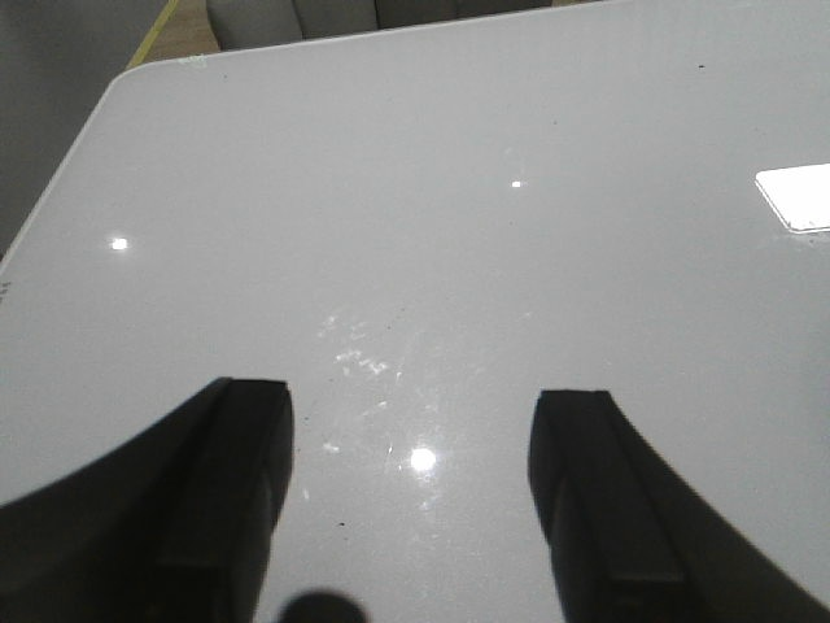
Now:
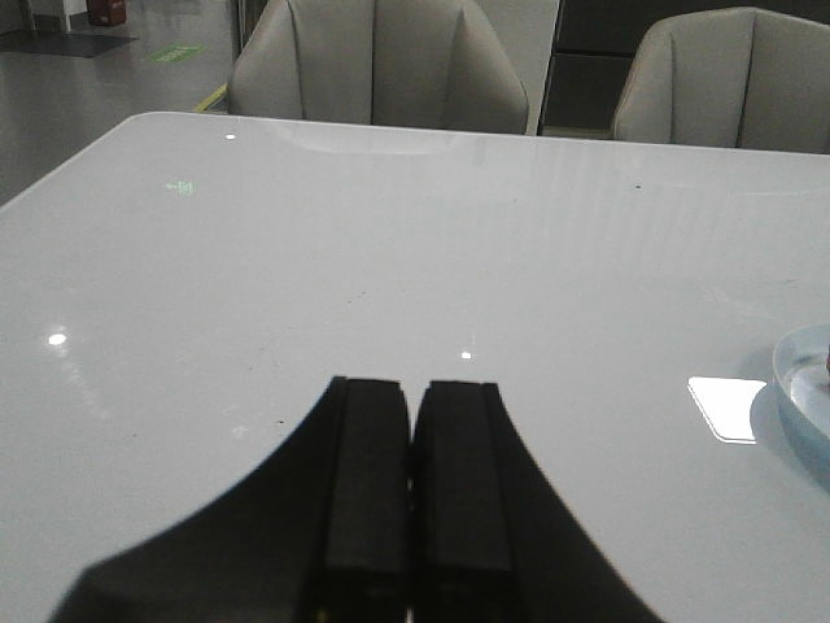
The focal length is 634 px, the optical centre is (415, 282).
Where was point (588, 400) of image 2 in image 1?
[679, 428]
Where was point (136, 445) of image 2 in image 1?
hidden
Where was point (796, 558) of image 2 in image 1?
out of view
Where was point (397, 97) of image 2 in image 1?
out of view
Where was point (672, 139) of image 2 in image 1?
out of view
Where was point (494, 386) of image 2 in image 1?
on the gripper
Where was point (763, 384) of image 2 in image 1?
out of view
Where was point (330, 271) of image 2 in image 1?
[367, 277]
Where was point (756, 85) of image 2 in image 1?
out of view
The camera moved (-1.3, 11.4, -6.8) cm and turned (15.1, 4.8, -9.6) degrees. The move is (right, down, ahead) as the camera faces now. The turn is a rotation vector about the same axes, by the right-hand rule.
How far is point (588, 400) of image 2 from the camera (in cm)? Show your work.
Match in image 1: (679, 428)
Lens distortion: small
Without the rotation = (679, 428) rotated by (-15.1, -4.8, 9.6) degrees = (600, 655)
Parallax in y = 655 - 400 = 255 px
Pixels from centre = 655 - 282 = 373 px
Depth = (focal length * move down - pixels from centre * move ahead) / parallax = (634 * 11.4 - 373 * (-6.8)) / 255 = (7227.6 - (-2536.4)) / 255 = 9764 / 255 = 38.3 cm
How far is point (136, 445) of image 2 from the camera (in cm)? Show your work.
Match in image 1: hidden, so can't triangulate
Depth ~ 33.1 cm
